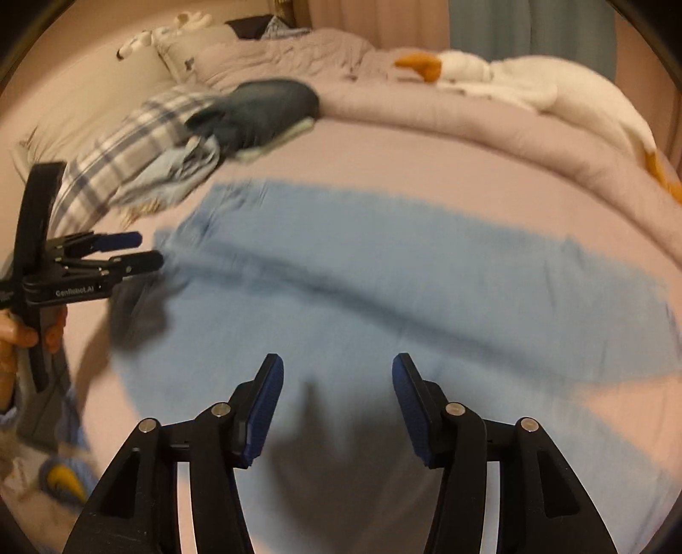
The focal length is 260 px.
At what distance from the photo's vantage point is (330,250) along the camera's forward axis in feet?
0.819

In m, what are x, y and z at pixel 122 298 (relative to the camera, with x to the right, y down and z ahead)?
(-0.262, 0.015, 0.232)

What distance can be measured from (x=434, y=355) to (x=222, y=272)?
208mm

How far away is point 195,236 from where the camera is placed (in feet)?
0.930

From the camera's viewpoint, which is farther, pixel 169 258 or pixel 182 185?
pixel 182 185

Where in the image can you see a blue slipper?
(59, 478)

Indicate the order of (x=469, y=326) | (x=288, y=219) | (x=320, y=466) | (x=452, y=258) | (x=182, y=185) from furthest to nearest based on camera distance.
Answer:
(x=182, y=185), (x=288, y=219), (x=452, y=258), (x=469, y=326), (x=320, y=466)

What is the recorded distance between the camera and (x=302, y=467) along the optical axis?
0.134 metres

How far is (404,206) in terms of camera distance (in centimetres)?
28.3

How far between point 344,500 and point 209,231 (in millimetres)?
303

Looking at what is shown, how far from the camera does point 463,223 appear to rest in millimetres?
254

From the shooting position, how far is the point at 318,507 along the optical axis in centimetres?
11.6

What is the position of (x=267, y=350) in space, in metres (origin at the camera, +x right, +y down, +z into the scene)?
(-0.057, 0.048, 0.188)

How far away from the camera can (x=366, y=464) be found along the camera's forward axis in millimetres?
132

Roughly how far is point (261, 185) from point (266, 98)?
20.4 cm

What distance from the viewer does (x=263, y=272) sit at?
0.235 m

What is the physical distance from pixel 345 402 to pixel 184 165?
0.424m

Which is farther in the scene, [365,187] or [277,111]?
[277,111]
